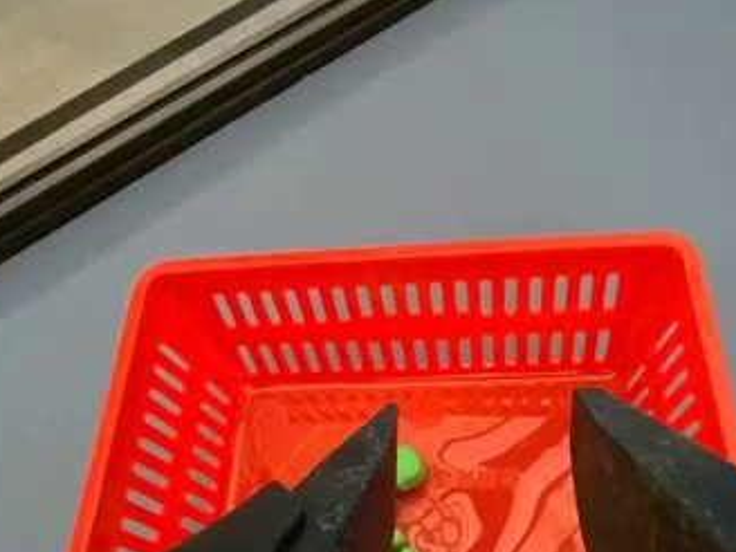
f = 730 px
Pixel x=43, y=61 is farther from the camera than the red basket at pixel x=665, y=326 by 1373 mm.
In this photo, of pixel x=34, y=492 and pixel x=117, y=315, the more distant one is pixel x=117, y=315.
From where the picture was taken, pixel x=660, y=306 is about 199 mm away.
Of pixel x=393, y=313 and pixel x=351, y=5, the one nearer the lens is pixel x=393, y=313.
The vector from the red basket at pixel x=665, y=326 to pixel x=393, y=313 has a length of 79 mm.
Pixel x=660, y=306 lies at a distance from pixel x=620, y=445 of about 130 mm.
